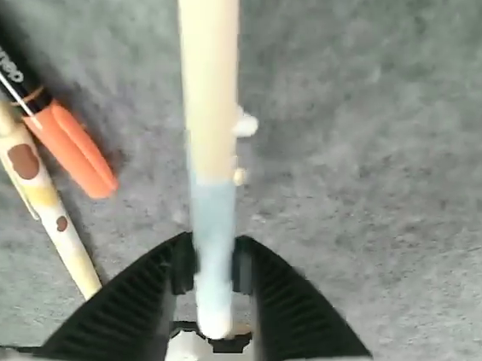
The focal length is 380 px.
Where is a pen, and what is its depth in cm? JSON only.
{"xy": [15, 148], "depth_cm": 13.1}
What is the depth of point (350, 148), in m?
0.139
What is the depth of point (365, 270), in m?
0.195
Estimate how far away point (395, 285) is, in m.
0.204
